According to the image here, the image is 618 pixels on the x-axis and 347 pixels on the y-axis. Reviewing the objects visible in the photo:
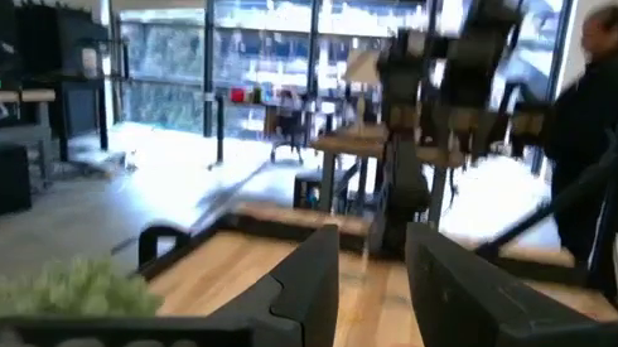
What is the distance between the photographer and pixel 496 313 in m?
0.060

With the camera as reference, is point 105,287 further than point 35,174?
No

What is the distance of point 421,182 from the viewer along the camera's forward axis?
730 millimetres

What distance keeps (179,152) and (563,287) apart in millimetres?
5000

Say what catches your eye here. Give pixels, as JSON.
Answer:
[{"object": "person", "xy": [595, 116]}]

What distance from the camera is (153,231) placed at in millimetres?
770

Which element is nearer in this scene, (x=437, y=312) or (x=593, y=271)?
(x=437, y=312)

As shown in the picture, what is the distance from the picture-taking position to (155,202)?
3643 mm

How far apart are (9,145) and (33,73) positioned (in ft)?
4.315

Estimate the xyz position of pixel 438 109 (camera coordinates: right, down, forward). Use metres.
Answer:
(0.144, -0.071, 0.443)

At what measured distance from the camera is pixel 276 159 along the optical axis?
16.202 ft

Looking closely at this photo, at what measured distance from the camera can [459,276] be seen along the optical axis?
0.073m

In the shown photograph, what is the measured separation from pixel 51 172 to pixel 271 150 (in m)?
2.175

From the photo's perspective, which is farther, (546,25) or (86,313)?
(546,25)

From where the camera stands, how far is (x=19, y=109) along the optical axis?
359.5 cm

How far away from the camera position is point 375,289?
2.171ft

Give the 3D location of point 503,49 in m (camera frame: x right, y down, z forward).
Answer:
(0.212, -0.135, 0.427)

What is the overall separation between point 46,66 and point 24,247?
2322 millimetres
